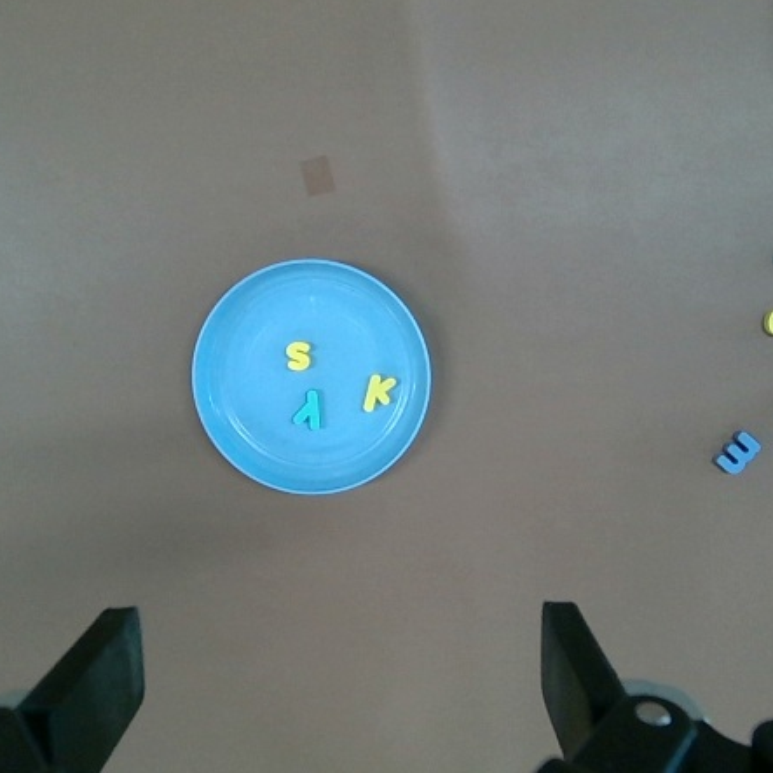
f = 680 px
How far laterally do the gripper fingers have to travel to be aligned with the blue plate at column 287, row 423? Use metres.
Something like 0.08m to the left.
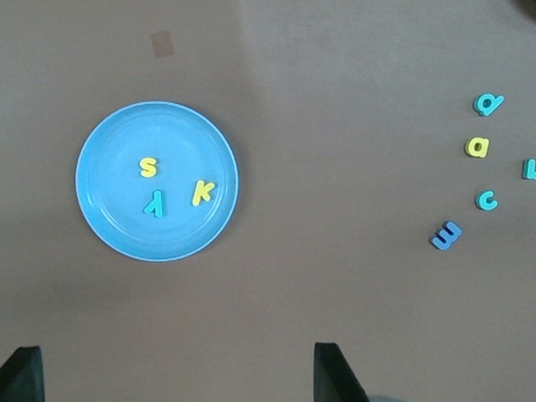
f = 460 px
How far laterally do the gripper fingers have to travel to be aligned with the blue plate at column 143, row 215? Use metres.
Something like 0.07m to the left.
